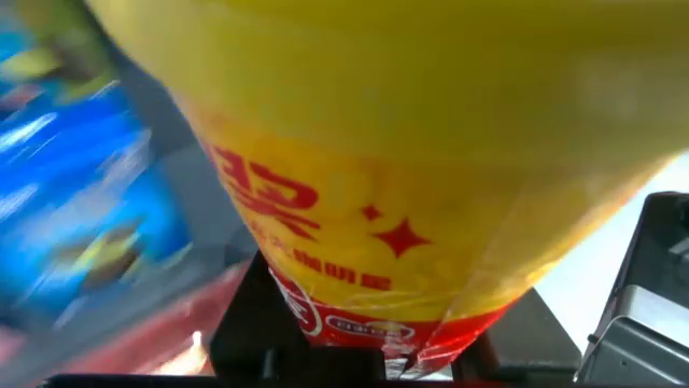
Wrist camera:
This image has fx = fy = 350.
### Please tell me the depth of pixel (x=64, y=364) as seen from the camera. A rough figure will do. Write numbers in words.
twenty-two centimetres

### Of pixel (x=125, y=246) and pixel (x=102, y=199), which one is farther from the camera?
pixel (x=125, y=246)

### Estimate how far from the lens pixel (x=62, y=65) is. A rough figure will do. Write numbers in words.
thirty centimetres

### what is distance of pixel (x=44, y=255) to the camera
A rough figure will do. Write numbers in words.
seventeen centimetres

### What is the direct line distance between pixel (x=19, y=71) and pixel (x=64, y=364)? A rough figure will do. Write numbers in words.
twenty-three centimetres

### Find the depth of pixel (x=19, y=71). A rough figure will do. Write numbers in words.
twenty-eight centimetres

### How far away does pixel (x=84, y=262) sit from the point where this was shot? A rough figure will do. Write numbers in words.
nineteen centimetres

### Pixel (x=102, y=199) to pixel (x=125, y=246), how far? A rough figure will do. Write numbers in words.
four centimetres

